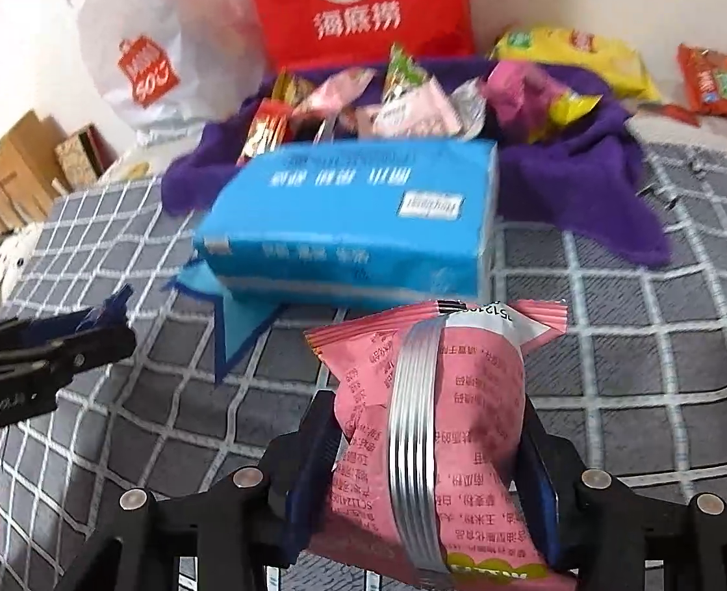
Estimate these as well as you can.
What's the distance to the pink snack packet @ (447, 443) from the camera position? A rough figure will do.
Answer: About 7 cm.
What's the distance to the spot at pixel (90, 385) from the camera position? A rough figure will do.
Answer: About 23 cm.
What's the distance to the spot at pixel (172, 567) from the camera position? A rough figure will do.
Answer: About 6 cm.
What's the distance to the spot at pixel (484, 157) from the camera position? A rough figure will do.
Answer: About 19 cm.
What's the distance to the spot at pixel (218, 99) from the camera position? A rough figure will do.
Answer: About 43 cm.
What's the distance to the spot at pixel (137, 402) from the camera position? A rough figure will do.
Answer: About 21 cm.
